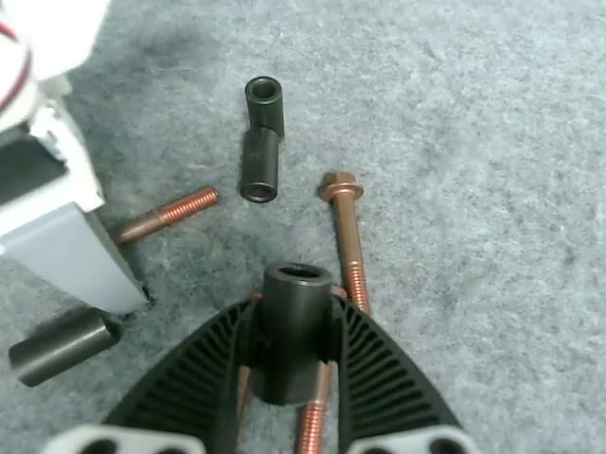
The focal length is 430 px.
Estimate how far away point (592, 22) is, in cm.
29.2
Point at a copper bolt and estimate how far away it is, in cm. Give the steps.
Pixel: (342, 189)
Opposite edges: (341, 172), (347, 293)
Apparent size = √((347 - 341)² + (293 - 172)²) = 121 px
Physical size ≈ 5.8 cm
Distance from the camera = focal length · physical size / apparent size = 430 · 5.8 / 121 = 20.6 cm
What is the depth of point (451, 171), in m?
0.222
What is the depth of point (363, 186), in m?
0.214
